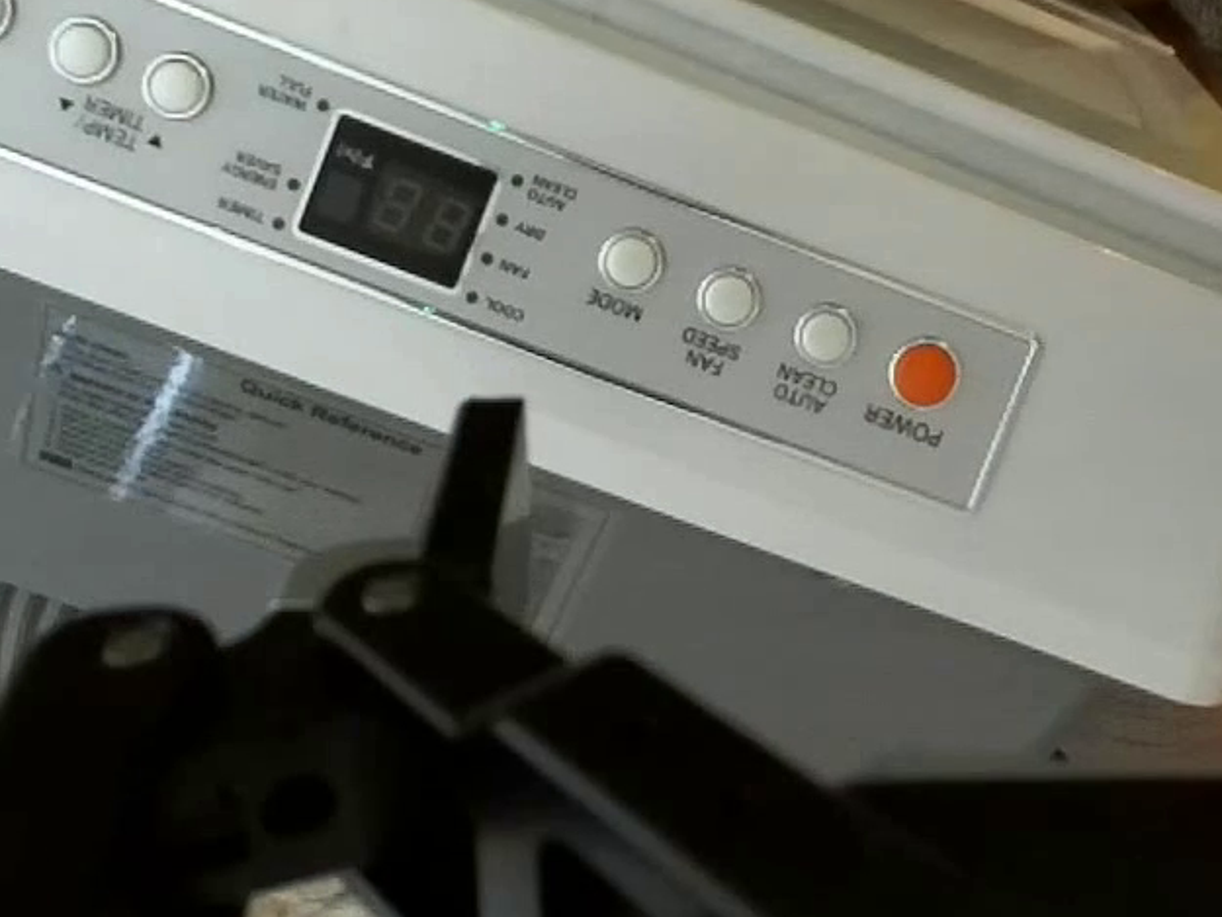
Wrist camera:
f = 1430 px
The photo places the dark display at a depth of 34.7 cm.
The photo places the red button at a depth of 35.8 cm.
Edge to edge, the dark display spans 4.0 cm.
